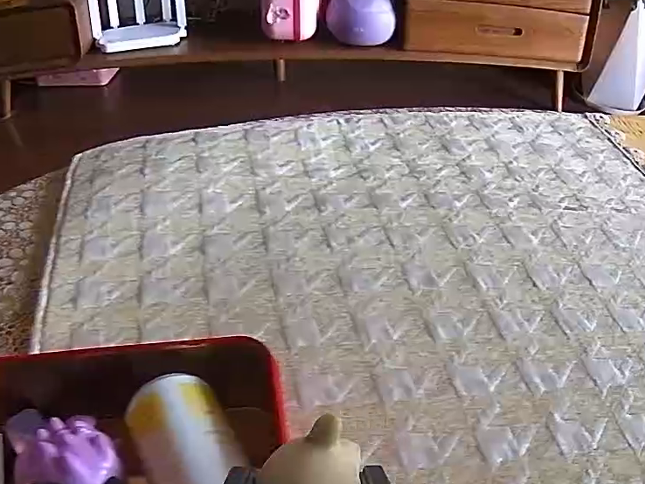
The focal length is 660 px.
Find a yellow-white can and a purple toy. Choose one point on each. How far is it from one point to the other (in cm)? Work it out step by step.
Yellow-white can: pixel (177, 436), depth ≈ 27.1 cm
Purple toy: pixel (68, 458), depth ≈ 26.1 cm
Gap in the image plane ≈ 4.7 cm
Depth gap = 27.1 − 26.1 = 1.0 cm
Straight-line distance = √(gap in the image plane² + depth gap²) = √(4.7² + 1.0²) = 4.8 cm
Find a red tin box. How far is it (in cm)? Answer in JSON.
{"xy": [103, 357], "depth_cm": 29.8}
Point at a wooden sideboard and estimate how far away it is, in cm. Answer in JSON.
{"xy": [225, 7], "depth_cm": 173.8}
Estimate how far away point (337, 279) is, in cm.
42.5
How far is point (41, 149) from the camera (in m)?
1.549
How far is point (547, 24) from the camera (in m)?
1.491
